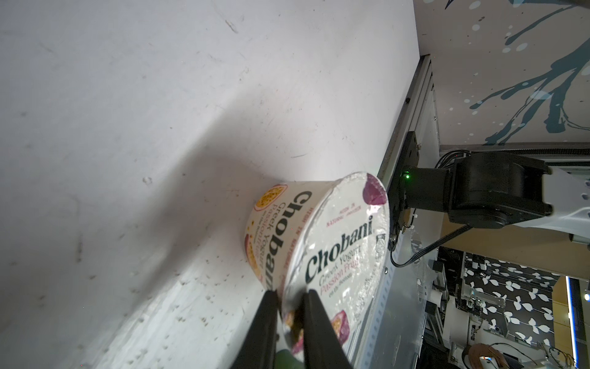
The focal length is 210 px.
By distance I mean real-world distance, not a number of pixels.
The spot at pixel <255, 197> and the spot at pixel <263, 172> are 1.6 cm apart.
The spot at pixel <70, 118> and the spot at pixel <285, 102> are 10.9 cm apart.
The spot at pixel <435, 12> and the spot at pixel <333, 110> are 39.4 cm apart.
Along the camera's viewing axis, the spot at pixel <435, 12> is 39.6 cm out.
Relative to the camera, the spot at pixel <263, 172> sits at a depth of 13.7 cm.
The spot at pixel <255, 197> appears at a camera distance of 13.4 cm.
